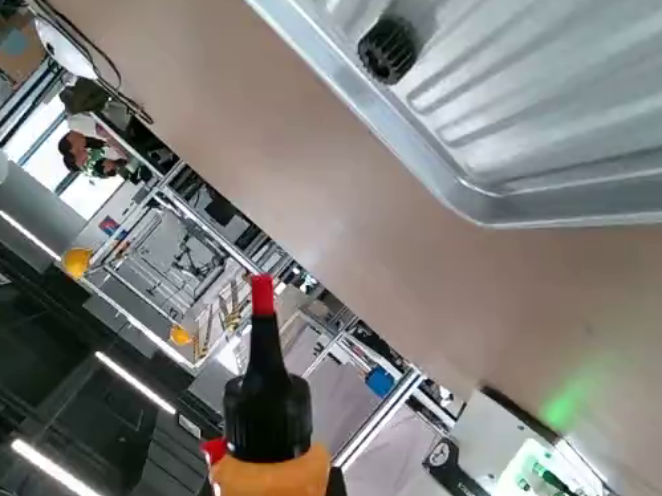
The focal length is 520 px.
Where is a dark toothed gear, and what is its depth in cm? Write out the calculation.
Pixel: (389, 45)
Edge pixels: (368, 70), (412, 26)
Span in pixels = √((412 - 368)² + (70 - 26)²) = 62 px
Physical span ≈ 2.3 cm
Depth = focal length × physical span / span in pixels = 520 × 2.3 / 62 = 19.3 cm
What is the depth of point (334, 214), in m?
0.547
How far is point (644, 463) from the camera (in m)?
0.466
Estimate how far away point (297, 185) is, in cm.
55.9
